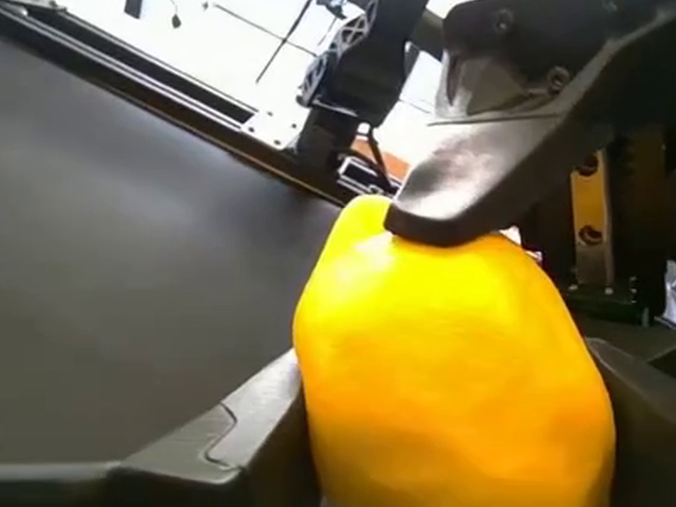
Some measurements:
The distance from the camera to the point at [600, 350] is 9.2 centimetres.
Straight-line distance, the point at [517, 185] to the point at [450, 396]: 3.8 centimetres.
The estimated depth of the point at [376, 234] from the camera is 9.3 centimetres.
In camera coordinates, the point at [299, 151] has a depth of 60.0 centimetres.
